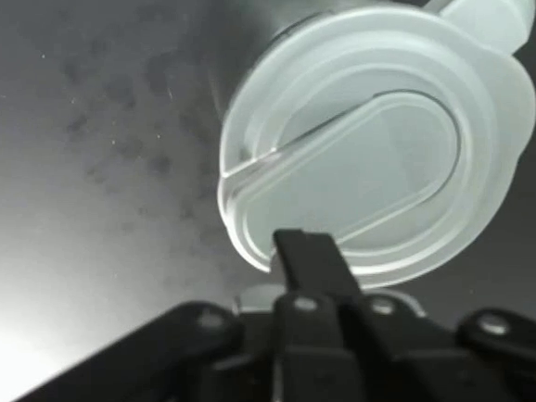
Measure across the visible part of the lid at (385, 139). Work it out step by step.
Real size ~ 9.4 cm
Edges: (220, 206), (530, 81)
Apparent size = sqrt((530 - 220)**2 + (206 - 81)**2) = 334 px
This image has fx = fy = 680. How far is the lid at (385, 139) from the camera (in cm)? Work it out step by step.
Distance = focal length * real size / apparent size = 680 * 9.4 / 334 = 19.1 cm
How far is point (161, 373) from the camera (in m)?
0.10
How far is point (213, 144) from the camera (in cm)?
44.9
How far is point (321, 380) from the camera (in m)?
0.10
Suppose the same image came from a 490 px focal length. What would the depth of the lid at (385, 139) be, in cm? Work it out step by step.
Distance = focal length * real size / apparent size = 490 * 9.4 / 334 = 13.8 cm
